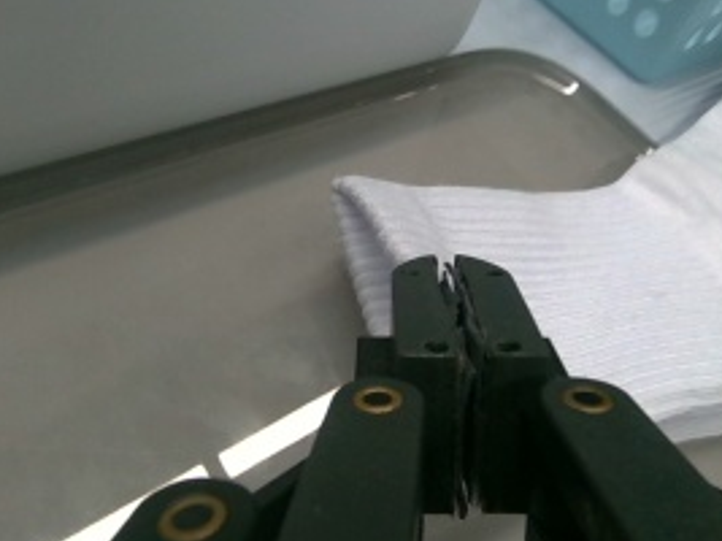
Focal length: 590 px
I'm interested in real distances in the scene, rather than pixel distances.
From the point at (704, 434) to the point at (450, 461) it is 93 mm.
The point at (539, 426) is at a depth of 69 mm.
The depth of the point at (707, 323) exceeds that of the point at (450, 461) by 69 mm.
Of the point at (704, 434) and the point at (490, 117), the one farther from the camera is the point at (490, 117).
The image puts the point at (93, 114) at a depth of 145 mm.
